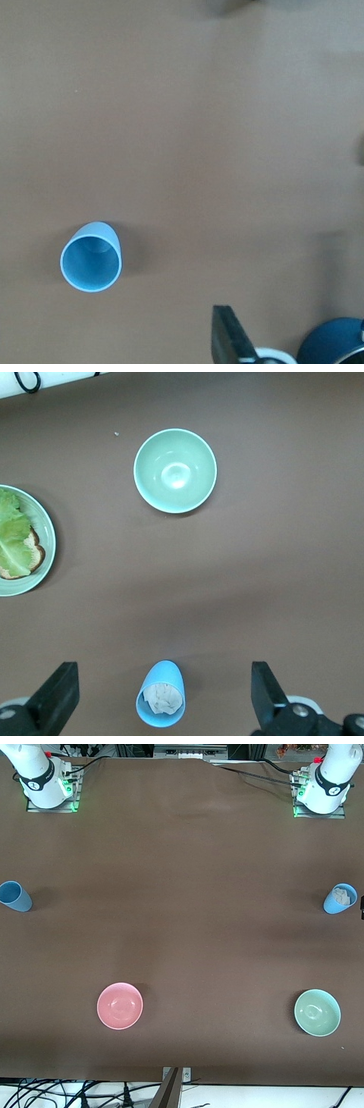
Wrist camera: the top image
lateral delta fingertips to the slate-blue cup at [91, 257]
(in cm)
4.6 to the left
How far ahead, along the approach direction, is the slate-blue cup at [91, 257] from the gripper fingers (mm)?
381
